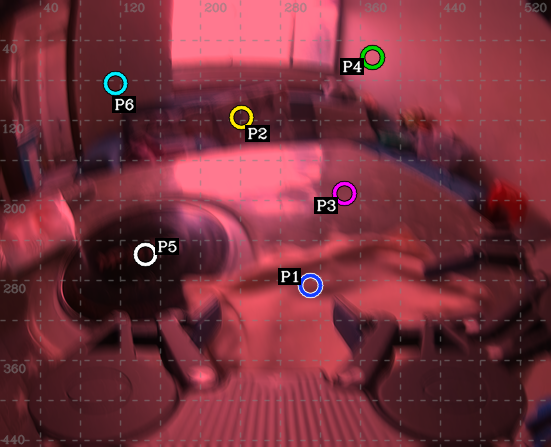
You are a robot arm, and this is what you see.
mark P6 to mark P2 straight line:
40.0 in.
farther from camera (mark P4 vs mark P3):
Mark P4.
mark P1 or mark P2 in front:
Mark P1.
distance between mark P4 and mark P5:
118.6 in.
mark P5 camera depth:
11.0 in.
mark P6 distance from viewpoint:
51.6 in.
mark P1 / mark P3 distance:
10.2 in.
